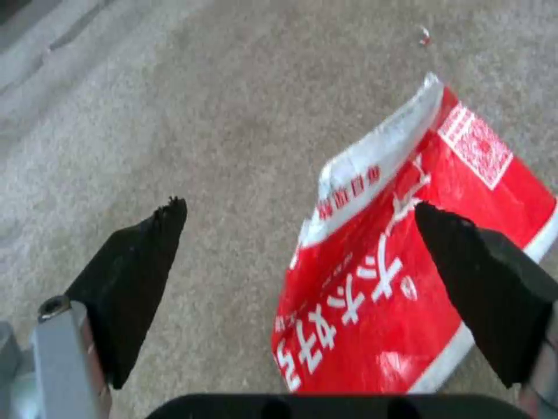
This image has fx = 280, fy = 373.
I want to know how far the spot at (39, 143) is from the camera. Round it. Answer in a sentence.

The camera sees the spot at (39, 143) at a depth of 0.37 m.

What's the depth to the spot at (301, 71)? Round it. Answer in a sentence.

Looking through the camera, the spot at (301, 71) is about 0.28 m away.

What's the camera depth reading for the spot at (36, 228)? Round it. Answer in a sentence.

The range from the camera to the spot at (36, 228) is 0.29 m.

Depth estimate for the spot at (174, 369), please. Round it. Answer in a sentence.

The range from the camera to the spot at (174, 369) is 0.18 m.

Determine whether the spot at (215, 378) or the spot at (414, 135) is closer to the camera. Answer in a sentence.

Between the spot at (215, 378) and the spot at (414, 135), the one that comes first in depth is the spot at (414, 135).

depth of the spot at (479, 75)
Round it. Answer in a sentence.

The z-distance from the camera to the spot at (479, 75) is 0.21 m.

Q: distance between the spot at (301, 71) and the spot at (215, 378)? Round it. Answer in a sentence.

Measured point to point, the spot at (301, 71) and the spot at (215, 378) are 0.21 m apart.

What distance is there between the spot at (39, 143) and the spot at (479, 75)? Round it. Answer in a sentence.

Measured in 3D, the distance from the spot at (39, 143) to the spot at (479, 75) is 0.49 m.

